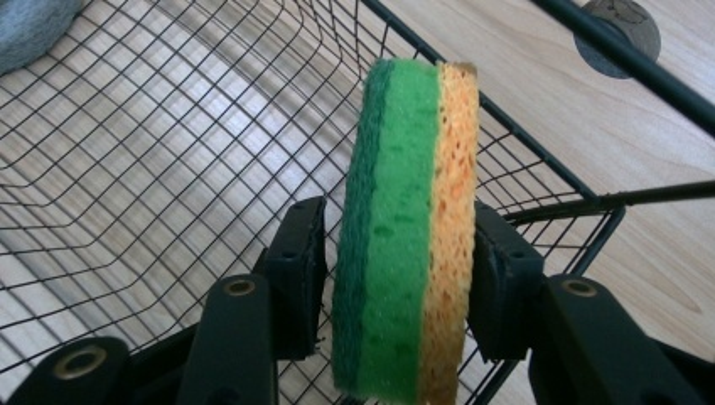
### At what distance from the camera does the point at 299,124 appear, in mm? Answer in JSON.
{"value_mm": 180}

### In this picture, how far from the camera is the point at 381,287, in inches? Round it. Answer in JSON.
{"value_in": 3}

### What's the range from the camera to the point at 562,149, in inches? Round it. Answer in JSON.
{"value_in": 7}

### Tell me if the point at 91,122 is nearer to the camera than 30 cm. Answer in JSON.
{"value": true}

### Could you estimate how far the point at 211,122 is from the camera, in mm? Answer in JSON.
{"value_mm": 177}

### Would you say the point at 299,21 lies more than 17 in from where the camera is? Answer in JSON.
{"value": false}

